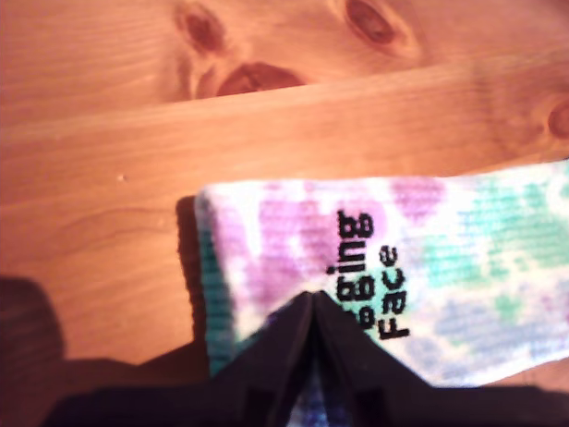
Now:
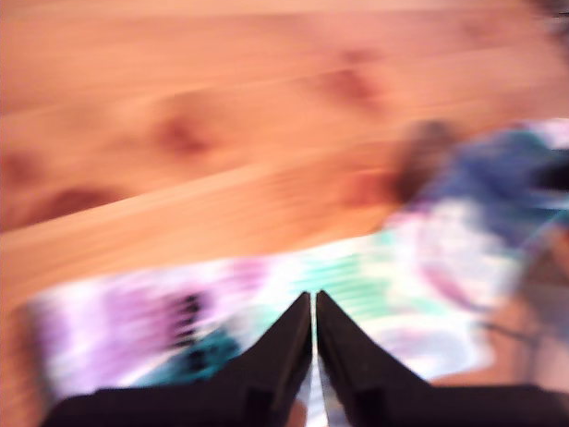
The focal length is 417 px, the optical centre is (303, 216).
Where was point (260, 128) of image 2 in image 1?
[462, 23]
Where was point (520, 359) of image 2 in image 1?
out of view
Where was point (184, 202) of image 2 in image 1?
[369, 99]
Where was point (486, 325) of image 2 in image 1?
out of view
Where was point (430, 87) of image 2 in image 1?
out of view
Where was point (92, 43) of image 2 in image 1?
out of view
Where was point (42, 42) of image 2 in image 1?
out of view
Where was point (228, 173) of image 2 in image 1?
[420, 72]
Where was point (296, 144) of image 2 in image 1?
[500, 49]
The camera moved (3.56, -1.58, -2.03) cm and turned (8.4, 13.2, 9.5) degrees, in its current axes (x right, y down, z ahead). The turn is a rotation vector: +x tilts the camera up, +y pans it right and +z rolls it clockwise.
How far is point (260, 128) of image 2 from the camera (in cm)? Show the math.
Match in image 1: (462, 23)
Lens distortion: small
Corrected for the turn = (462, 23) rotated by (-8.4, -13.2, -9.5) degrees = (329, 87)
Shift in x = 329 − 260 = 69 px
Pixels from centre = 329 − 303 = 26 px
Depth = (focal length × move right − pixels from centre × move ahead) / shift = (417 × 3.56 − 26 × (-2.03)) / 69 = (1484.52 − (-52.78)) / 69 = 1537.3 / 69 = 22.3 cm
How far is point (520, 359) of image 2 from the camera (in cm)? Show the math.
Match in image 1: out of view, so can't triangulate
Depth ≈ 25.7 cm
